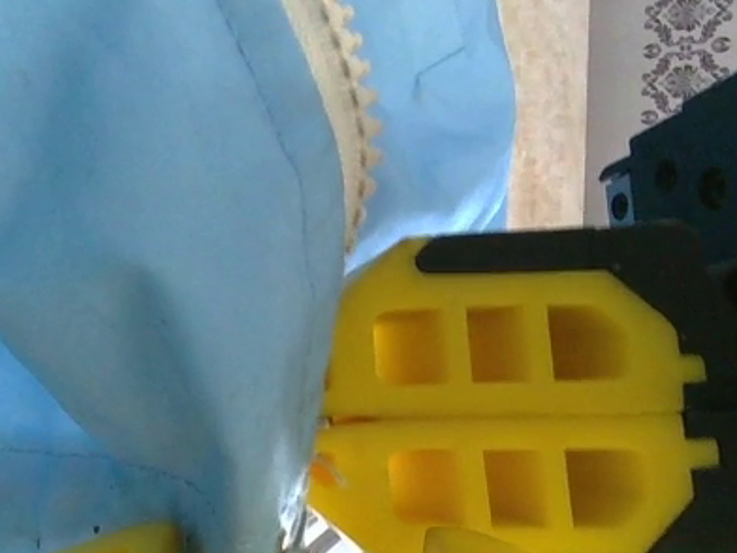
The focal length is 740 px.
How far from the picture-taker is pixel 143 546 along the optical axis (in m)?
0.08

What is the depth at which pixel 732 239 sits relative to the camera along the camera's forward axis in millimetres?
124

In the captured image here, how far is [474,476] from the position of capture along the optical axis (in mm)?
105

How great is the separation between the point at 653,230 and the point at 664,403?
24 millimetres

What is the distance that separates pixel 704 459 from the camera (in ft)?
0.34

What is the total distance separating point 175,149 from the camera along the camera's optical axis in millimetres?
76

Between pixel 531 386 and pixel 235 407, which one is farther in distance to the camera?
pixel 531 386

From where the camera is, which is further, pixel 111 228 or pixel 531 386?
pixel 531 386

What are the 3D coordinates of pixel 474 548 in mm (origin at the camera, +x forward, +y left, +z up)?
(84, -12, -31)

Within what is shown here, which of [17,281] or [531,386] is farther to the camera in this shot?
[531,386]

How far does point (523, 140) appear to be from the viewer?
52.4cm

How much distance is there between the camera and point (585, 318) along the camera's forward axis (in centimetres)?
10.9

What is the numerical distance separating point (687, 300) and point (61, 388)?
0.08m

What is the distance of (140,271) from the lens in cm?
7.6

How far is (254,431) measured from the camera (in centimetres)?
7.8

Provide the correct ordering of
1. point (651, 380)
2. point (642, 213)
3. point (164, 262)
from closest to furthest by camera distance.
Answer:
point (164, 262)
point (651, 380)
point (642, 213)

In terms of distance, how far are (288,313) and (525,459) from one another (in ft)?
0.15

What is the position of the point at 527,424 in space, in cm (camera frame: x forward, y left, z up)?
(10.5, -2.2, -2.1)

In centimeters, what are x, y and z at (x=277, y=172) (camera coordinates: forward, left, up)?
(7.9, 1.0, 1.1)

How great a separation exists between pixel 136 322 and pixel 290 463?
0.02 m

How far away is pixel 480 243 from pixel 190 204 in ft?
0.16

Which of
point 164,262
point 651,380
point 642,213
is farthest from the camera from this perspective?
point 642,213

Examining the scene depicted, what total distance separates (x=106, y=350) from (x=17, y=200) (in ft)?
0.06
